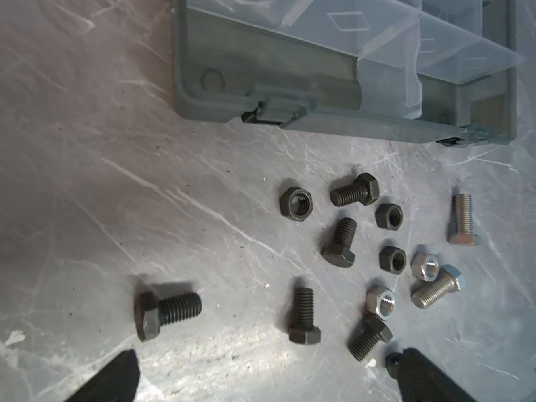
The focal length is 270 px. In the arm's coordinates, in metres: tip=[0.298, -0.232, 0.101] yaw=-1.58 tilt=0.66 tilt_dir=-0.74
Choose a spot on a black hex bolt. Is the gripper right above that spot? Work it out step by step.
Black hex bolt: at (167, 313)
Going straight down, the gripper lands at: (203, 298)
Gap right in the image ≈ -0.024 m
Gap up in the image ≈ 0.000 m
Image right, in the arm's axes = (cos(yaw), sin(yaw)) = (cos(-1.58), sin(-1.58)) = (-0.009, -1.000)
Image up, in the arm's axes = (-sin(yaw), cos(yaw)) = (1.000, -0.009)
Move = gap right × image right + gap up × image up = -0.024 × (-0.009, -1.000) + 0.000 × (1.000, -0.009) = (0.000, 0.024) m
Goal = tip + move = (0.298, -0.232) + (0.000, 0.024) = (0.298, -0.208) m
Length of the move = √(0.000² + 0.024²) = 0.024 m
Lined up (within 0.02 m)? 0.024 ≥ 0.02, so no
